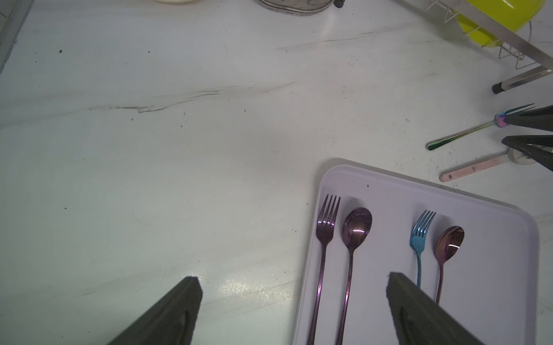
[INFO] the surface at (92, 196) camera distance: 210 mm
[INFO] the surface at (219, 216) distance to camera: 234 mm
[INFO] viewer distance to the surface at (372, 207): 272 mm
[INFO] dist the surface at (136, 283) to the surface at (92, 196): 102 mm
